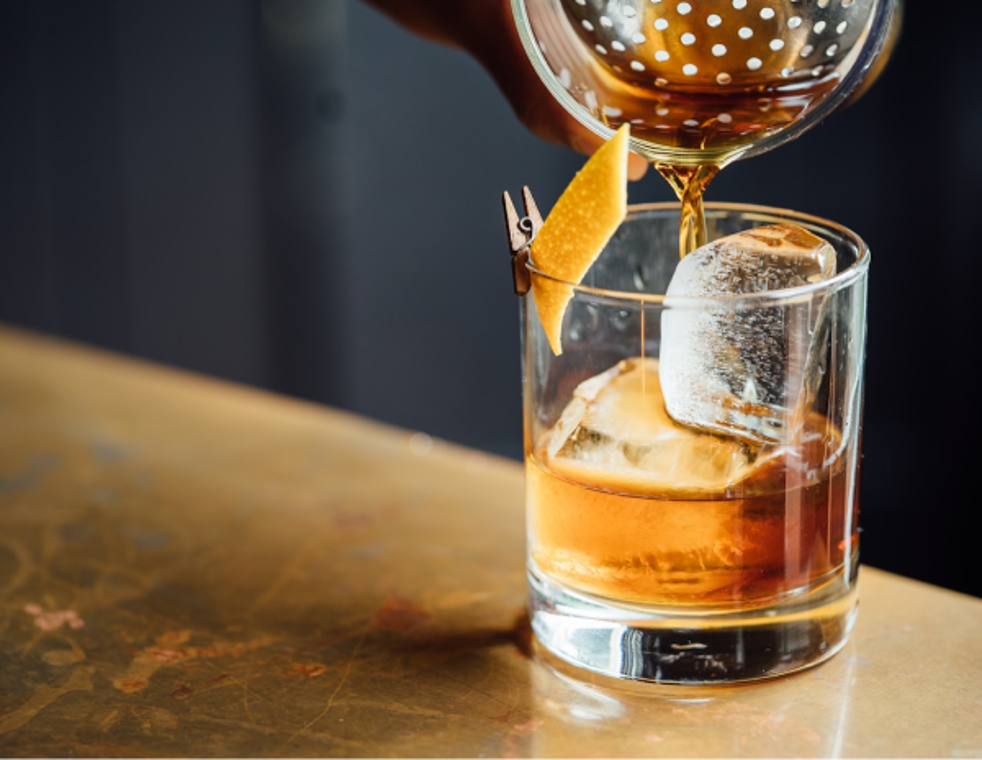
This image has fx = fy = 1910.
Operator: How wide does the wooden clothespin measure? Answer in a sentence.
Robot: To grasp the wooden clothespin, the gripper must open about 0.007 m.
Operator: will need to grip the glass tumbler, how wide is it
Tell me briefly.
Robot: The breadth of the glass tumbler is about 0.080 m.
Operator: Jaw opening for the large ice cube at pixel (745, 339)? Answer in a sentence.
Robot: For the large ice cube at pixel (745, 339), the width is 0.050 m.
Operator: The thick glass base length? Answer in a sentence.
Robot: The length of the thick glass base is about 0.076 m.
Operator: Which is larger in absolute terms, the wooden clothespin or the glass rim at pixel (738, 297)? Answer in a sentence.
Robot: Looking at the wooden clothespin and the glass rim at pixel (738, 297), the one that is larger in reality is the glass rim.
